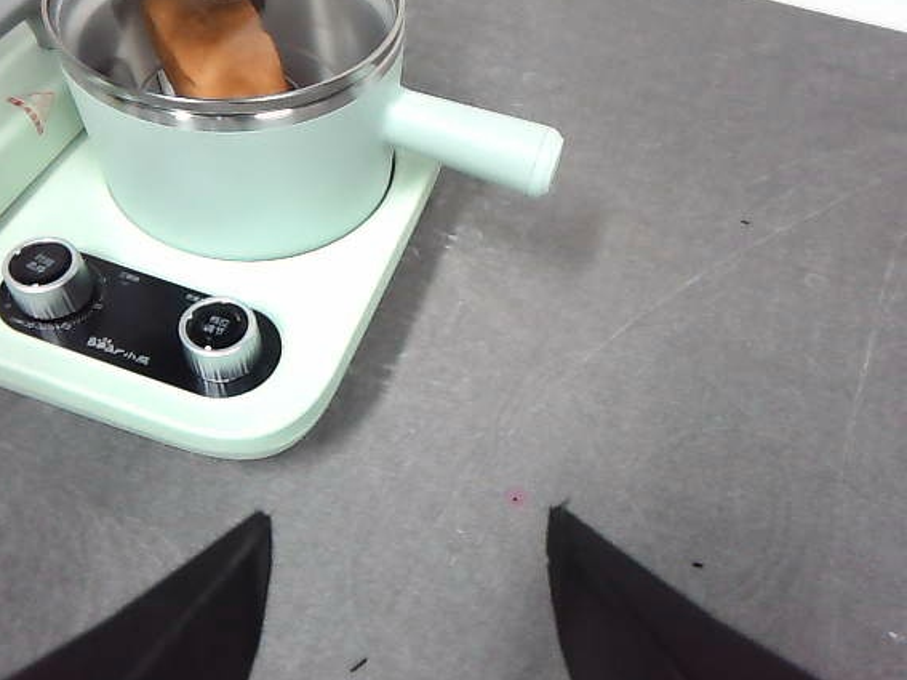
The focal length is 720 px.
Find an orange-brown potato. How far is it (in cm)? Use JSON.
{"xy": [211, 45], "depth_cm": 32.2}
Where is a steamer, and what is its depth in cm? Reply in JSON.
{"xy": [243, 162], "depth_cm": 30.4}
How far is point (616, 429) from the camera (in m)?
0.39
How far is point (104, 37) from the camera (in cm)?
34.0
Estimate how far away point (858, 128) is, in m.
0.55
